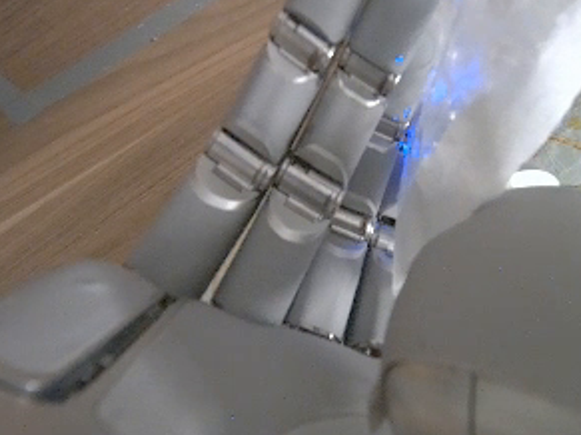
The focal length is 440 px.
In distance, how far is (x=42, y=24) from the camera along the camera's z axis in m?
0.350

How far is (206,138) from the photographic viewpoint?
493 mm

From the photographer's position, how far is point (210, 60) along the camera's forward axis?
1.423 ft

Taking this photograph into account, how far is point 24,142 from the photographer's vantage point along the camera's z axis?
0.405 meters

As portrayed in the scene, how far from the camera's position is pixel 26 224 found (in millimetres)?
463

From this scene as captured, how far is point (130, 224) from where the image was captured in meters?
0.527

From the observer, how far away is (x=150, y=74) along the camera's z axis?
16.37 inches

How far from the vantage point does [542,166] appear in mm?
478

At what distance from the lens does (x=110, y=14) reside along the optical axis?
1.204 ft
